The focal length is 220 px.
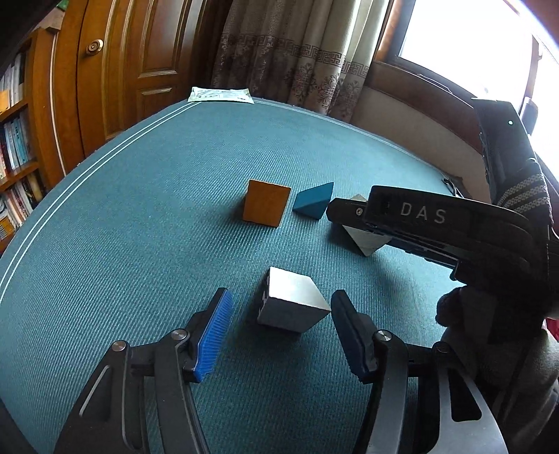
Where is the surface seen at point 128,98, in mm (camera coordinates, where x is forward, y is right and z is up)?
(594, -640, 583)

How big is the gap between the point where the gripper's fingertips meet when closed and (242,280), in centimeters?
2.5

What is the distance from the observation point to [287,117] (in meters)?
0.38

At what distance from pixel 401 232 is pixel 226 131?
27.9 cm

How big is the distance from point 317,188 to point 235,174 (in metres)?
0.08

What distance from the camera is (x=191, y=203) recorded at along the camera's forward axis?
0.560ft

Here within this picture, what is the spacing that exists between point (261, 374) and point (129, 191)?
0.19 meters

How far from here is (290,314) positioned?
0.348 feet

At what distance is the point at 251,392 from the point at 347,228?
0.480 feet

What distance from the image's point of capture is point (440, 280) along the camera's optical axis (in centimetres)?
17.6

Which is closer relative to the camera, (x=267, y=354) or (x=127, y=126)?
(x=267, y=354)

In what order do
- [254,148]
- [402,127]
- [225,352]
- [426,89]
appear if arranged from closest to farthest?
[225,352], [254,148], [426,89], [402,127]

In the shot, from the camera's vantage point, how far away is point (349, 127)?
1.416 feet

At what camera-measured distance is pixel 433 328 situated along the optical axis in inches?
5.37

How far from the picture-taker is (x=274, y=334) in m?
0.12

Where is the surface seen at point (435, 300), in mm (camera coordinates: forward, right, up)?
(157, 147, -60)

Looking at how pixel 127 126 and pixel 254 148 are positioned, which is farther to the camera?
pixel 127 126

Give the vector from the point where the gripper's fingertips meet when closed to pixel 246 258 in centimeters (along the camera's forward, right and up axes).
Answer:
(1.6, -2.3, 1.9)

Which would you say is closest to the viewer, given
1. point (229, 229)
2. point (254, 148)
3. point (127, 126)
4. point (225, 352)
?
point (225, 352)

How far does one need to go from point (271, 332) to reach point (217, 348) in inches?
1.55

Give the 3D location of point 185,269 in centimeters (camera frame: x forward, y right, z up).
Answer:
(13.0, -6.1, -2.2)

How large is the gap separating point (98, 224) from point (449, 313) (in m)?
0.25

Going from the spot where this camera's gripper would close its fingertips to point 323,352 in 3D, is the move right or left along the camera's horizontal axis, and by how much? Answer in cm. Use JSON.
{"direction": "right", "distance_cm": 2.6}

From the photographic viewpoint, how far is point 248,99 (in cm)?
41.0

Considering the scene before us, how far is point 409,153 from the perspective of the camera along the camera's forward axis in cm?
44.7

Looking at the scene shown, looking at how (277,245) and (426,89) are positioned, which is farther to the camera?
(426,89)

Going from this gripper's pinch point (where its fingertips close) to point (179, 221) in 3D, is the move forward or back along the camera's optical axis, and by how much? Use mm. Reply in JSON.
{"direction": "forward", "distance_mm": 24}
